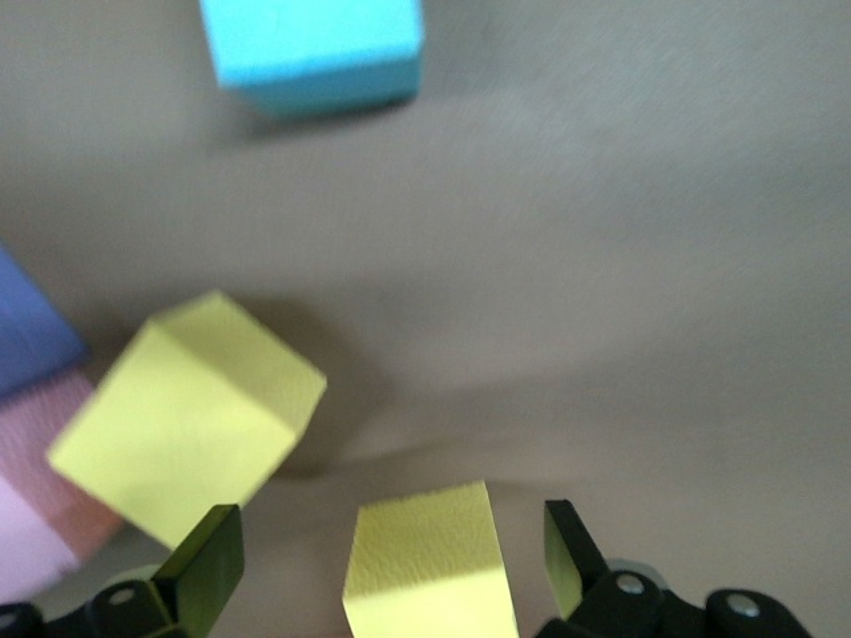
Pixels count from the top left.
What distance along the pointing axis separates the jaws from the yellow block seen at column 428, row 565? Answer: 0.02 meters
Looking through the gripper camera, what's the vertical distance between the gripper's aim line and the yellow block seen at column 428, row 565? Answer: 0.03 meters down
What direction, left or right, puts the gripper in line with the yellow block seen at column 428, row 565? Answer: right
